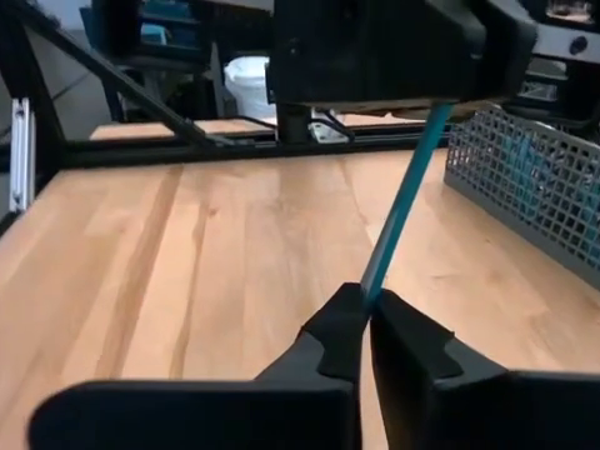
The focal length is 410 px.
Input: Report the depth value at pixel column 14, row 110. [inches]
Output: 22 in.
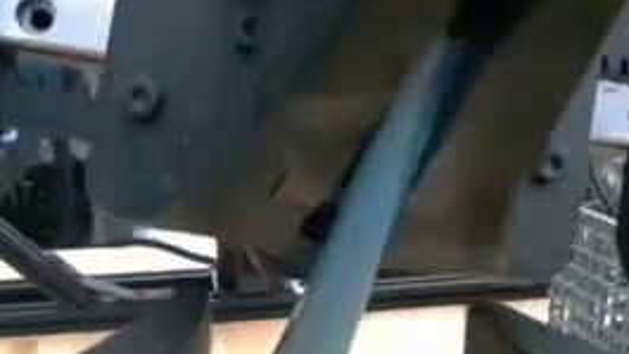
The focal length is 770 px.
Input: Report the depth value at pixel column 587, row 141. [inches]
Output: 5 in.
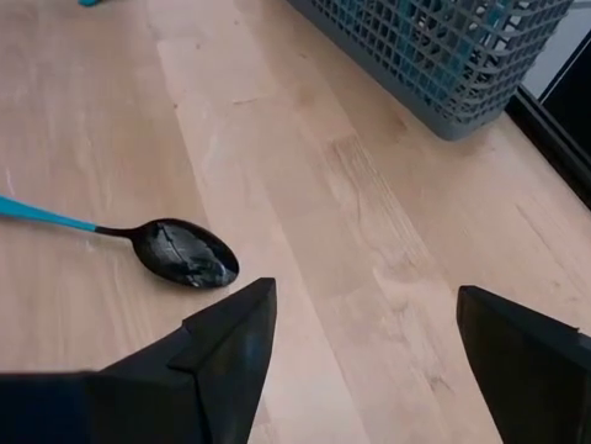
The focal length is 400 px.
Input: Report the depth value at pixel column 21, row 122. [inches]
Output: 13 in.
